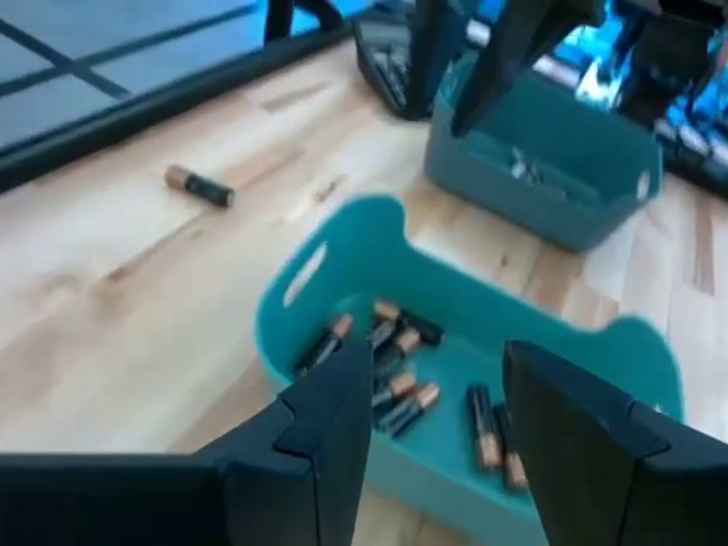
Query: Please tell me the depth of the spot at pixel (x=146, y=38) as seen from the camera. (in cm) Number only.
Result: 235.5
Query: Quick one: the spot at pixel (x=389, y=172) nearer the lens than the spot at pixel (x=270, y=319)? Reply YES or NO.
Result: NO.
Query: Does the spot at pixel (x=90, y=38) fall at a range of less than 500 centimetres from the camera? Reply YES or NO.
Result: YES.
Query: depth from camera for the spot at pixel (x=117, y=132)
(in cm) Number only.
Result: 38.8
Query: Farther one, the spot at pixel (x=361, y=67) or the spot at pixel (x=392, y=467)?
Result: spot at pixel (x=361, y=67)
Query: Measure the spot at pixel (x=90, y=38) to the spot at pixel (x=270, y=319), straight line. (in cm) Number only.
Result: 254.4
Query: Measure how far the spot at pixel (x=117, y=132) and the spot at pixel (x=392, y=467) are from each other. (in cm) Number only.
Result: 32.9
